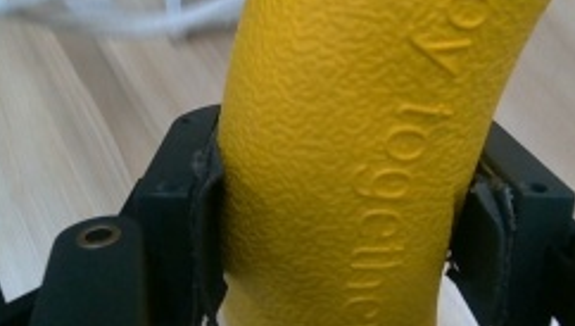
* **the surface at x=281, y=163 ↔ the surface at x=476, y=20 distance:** 30 millimeters
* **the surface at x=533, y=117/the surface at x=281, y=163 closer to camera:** the surface at x=281, y=163
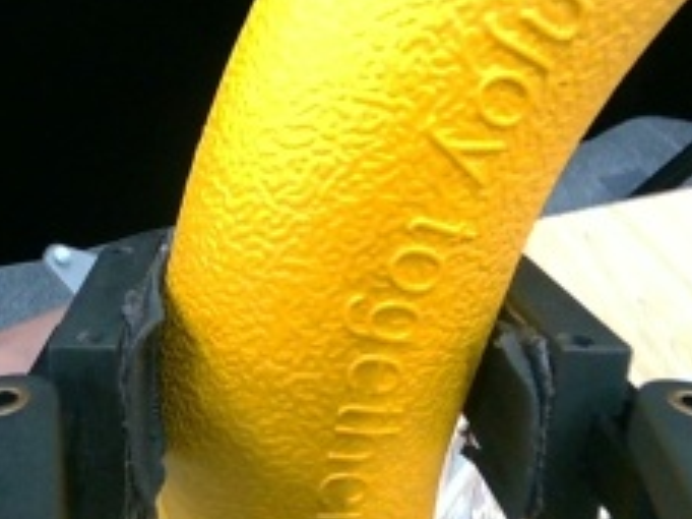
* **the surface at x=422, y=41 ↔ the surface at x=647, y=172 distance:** 1709 millimeters
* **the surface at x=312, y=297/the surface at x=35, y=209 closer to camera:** the surface at x=312, y=297
